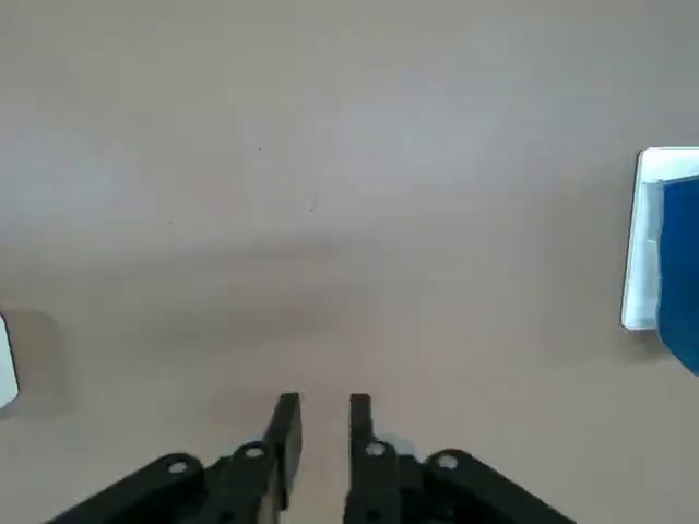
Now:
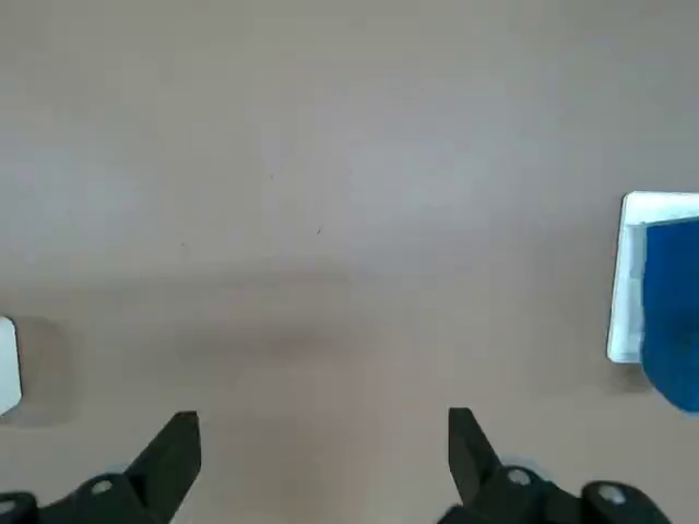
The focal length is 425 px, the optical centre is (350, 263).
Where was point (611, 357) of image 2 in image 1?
[626, 324]
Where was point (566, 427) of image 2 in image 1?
[579, 398]
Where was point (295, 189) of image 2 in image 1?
[285, 162]
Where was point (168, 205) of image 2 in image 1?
[152, 187]
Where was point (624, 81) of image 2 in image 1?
[639, 23]
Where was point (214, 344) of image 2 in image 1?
[211, 329]
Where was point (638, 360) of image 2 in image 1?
[655, 326]
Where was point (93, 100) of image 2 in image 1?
[62, 77]
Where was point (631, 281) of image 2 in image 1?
[648, 242]
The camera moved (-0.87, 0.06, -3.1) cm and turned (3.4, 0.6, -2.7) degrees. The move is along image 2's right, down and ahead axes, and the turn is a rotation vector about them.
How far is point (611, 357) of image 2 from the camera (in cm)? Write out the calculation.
Same point in image 1: (626, 324)
Lens distortion: small
With the camera's turn undone = (626, 324) rotated by (-3.4, -0.6, 2.7) degrees = (619, 362)
Parallax in x = 619 − 611 = 8 px, too small to triangulate
Depth ≈ 59.7 cm
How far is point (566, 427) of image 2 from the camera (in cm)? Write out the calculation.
Same point in image 1: (579, 398)
Lens distortion: small
With the camera's turn undone = (579, 398) rotated by (-3.4, -0.6, 2.7) degrees = (571, 436)
Parallax in y = 436 − 427 = 9 px, too small to triangulate
Depth ≈ 61.3 cm
